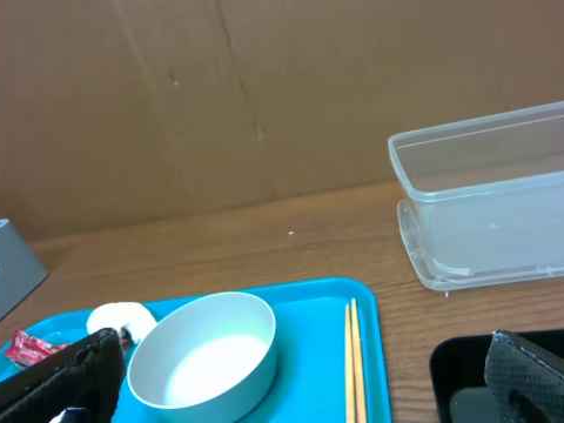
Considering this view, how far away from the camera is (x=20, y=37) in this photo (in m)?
0.591

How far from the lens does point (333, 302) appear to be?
1.270ft

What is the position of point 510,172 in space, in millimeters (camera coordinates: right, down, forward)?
(290, -50, 466)

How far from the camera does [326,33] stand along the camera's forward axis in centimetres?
52.5

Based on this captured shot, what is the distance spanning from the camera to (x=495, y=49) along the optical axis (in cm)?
50.4

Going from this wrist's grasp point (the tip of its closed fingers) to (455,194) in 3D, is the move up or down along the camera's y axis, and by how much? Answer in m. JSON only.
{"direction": "up", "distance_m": 0.049}

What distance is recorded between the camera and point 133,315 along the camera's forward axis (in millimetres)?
409

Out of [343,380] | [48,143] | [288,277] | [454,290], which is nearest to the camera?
[343,380]

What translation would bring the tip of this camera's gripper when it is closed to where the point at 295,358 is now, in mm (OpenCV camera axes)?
(7, 95, 239)

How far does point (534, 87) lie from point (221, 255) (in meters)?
0.503

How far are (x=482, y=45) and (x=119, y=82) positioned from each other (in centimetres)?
53.6

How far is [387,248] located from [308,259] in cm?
9.7

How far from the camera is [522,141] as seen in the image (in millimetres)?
445

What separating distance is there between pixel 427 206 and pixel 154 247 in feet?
1.469

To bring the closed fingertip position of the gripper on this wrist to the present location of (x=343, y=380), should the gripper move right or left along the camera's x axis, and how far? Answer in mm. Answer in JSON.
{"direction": "right", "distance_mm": 44}

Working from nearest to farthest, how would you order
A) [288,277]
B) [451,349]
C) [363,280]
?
[451,349] < [363,280] < [288,277]

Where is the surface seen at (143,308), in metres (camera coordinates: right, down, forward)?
(-0.148, 0.105, 0.420)

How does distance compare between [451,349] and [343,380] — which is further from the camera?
[343,380]

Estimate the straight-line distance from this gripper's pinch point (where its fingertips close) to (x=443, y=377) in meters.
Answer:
0.214

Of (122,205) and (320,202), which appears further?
(122,205)

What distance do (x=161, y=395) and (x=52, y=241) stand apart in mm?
570

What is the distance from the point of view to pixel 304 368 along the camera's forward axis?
12.68 inches

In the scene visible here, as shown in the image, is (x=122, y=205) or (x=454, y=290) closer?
(x=454, y=290)

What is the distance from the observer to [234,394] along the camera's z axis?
0.906ft

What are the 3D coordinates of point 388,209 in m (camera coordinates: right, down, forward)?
(0.152, -0.003, 0.536)

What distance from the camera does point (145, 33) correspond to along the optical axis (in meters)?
0.560

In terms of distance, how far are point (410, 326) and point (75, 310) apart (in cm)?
42.0
